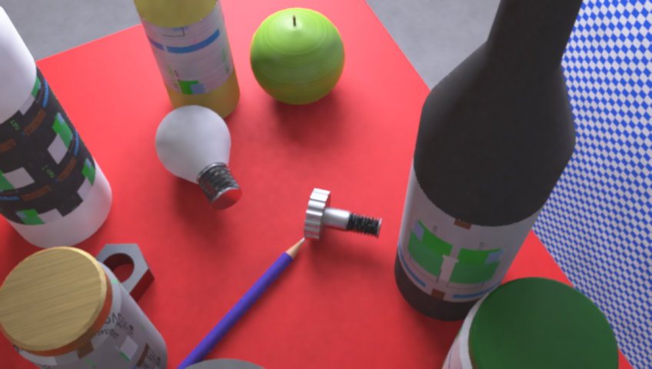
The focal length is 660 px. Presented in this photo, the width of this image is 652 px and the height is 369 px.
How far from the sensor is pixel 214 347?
457 mm

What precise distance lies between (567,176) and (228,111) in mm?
567

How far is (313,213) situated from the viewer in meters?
0.470

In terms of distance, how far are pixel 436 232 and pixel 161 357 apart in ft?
0.670

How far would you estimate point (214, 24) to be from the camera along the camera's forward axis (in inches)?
18.73

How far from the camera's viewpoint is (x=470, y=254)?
366mm

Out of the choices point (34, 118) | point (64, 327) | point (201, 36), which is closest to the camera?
point (64, 327)

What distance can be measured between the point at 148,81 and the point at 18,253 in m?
0.182

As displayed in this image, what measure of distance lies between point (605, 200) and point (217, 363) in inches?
25.34

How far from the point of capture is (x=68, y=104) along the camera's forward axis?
570mm

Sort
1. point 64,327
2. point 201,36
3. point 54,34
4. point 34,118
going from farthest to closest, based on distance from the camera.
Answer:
1. point 54,34
2. point 201,36
3. point 34,118
4. point 64,327

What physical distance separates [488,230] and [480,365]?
7.0 cm

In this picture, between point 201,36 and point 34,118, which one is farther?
point 201,36

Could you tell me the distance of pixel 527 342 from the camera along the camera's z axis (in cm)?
34.3

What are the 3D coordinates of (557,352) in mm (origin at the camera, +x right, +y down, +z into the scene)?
(119, 87, 340)

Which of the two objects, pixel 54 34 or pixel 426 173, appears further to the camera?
pixel 54 34

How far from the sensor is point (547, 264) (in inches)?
19.14

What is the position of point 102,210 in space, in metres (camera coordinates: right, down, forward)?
(-0.171, 0.020, 0.504)

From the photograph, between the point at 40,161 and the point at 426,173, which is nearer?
the point at 426,173

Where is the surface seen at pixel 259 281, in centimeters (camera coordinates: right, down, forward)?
(-4.8, 7.0, 47.4)

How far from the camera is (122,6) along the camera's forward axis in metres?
1.933

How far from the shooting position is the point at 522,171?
29.8 centimetres

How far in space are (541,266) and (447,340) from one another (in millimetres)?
93
